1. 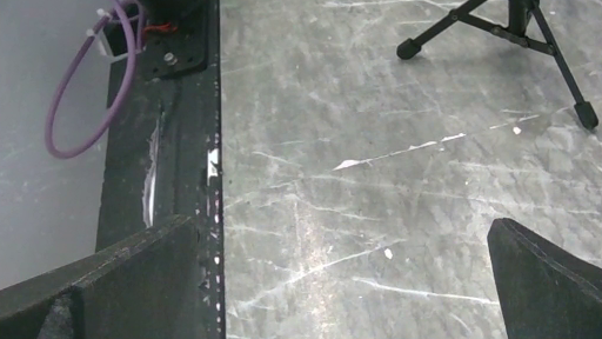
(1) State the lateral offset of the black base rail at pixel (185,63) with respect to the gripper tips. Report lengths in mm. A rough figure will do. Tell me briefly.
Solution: Should be 175 mm left.
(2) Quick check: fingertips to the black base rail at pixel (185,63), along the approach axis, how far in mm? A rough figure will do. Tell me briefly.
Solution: 339 mm more.
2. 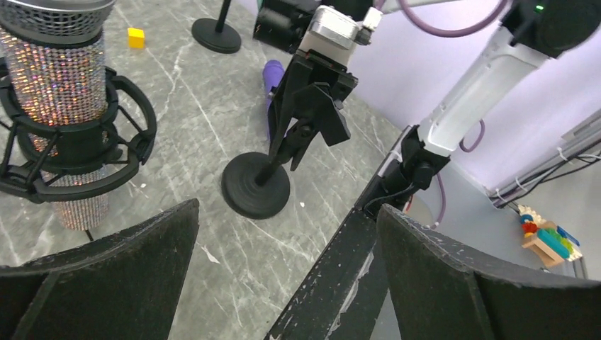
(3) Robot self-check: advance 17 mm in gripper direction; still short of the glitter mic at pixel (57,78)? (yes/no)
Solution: yes
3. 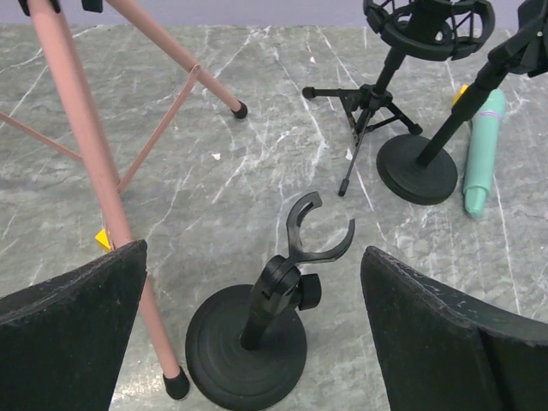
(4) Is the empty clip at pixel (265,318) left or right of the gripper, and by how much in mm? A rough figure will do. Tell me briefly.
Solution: Close to 4 mm right.
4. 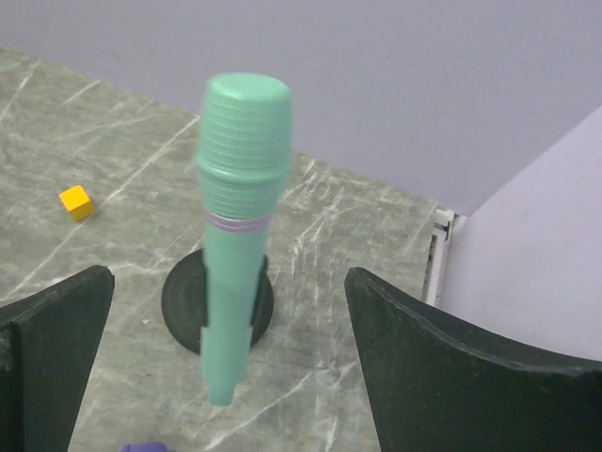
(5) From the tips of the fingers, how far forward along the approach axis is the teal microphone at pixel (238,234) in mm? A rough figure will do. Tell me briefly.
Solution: 45 mm or so.
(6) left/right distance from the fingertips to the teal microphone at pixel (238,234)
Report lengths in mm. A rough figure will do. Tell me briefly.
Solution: About 4 mm right.
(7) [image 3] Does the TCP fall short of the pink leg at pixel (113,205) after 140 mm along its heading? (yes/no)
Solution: no
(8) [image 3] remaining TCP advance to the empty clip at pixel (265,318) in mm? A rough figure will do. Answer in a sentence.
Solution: It's 27 mm.
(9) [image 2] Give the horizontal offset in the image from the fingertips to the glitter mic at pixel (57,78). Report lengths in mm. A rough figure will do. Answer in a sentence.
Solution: It's 106 mm left.
